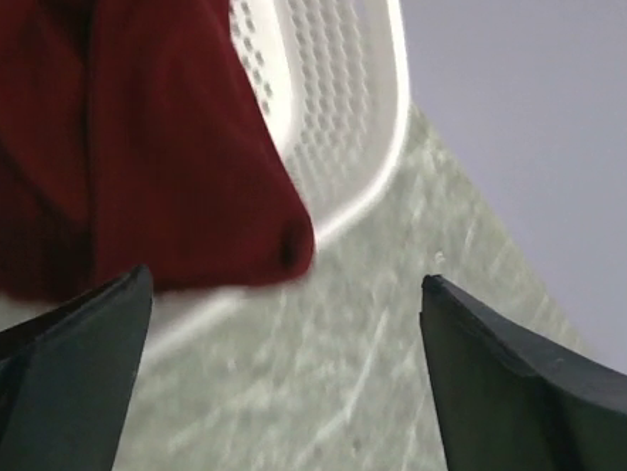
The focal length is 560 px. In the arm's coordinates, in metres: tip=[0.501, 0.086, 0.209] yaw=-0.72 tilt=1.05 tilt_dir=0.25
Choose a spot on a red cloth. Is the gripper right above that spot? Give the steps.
Red cloth: at (60, 131)
Spot straight below the gripper: (103, 244)
Gap right in the image: about -0.015 m
Gap up in the image: about 0.046 m
Image right, in the arm's axes = (cos(yaw), sin(yaw)) = (cos(-0.72), sin(-0.72)) = (0.752, -0.659)
Image up, in the arm's axes = (-sin(yaw), cos(yaw)) = (0.659, 0.752)
Move = gap right * image right + gap up * image up = -0.015 * (0.752, -0.659) + 0.046 * (0.659, 0.752) = (0.019, 0.044) m
Goal = tip + move = (0.501, 0.086) + (0.019, 0.044) = (0.520, 0.130) m
Length of the move = sqrt(0.019^2 + 0.044^2) = 0.048 m
Lined up (within 0.02 m)? 0.048 >= 0.02, so no
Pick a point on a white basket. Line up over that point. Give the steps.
White basket: at (315, 3)
Spot straight below the gripper: (103, 244)
Gap right in the image: about 0.156 m
Gap up in the image: about 0.136 m
Image right, in the arm's axes = (cos(yaw), sin(yaw)) = (cos(-0.72), sin(-0.72)) = (0.752, -0.659)
Image up, in the arm's axes = (-sin(yaw), cos(yaw)) = (0.659, 0.752)
Move = gap right * image right + gap up * image up = 0.156 * (0.752, -0.659) + 0.136 * (0.659, 0.752) = (0.207, -0.001) m
Goal = tip + move = (0.501, 0.086) + (0.207, -0.001) = (0.708, 0.085) m
Length of the move = sqrt(0.207^2 + (-0.001)^2) = 0.207 m
Lined up already (within 0.02 m)? 0.207 >= 0.02, so no
